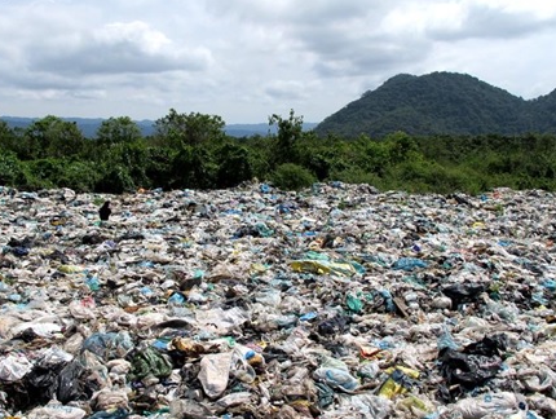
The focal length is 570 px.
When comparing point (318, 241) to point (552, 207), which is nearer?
point (318, 241)

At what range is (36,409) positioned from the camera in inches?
142

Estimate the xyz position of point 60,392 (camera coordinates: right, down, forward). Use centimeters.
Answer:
(-147, 124, 376)

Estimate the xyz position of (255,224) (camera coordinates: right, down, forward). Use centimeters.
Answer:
(-38, 25, 950)

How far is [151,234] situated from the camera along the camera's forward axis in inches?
349

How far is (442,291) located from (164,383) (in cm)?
336

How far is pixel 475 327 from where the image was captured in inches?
205

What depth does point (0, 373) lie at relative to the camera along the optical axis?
3963 mm

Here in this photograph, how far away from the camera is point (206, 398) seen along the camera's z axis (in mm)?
3811

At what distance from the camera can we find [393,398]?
3.93 metres

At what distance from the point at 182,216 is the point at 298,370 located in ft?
22.7

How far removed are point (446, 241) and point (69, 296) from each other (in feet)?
18.5

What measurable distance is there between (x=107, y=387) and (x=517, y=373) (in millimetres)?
2954

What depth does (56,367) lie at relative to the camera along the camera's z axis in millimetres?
3977

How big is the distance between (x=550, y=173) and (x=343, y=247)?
1338 cm

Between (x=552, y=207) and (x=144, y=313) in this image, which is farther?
(x=552, y=207)

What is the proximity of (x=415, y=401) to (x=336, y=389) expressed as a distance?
54 cm

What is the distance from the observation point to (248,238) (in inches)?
345

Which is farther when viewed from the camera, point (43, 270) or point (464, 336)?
point (43, 270)

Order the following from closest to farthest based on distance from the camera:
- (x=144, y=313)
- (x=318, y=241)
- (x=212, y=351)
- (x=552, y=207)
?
(x=212, y=351)
(x=144, y=313)
(x=318, y=241)
(x=552, y=207)

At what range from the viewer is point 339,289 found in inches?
246

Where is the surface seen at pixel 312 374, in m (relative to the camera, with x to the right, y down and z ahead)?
(0.25, 1.21, 4.17)

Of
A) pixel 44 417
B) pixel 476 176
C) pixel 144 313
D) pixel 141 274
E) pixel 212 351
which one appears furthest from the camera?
pixel 476 176
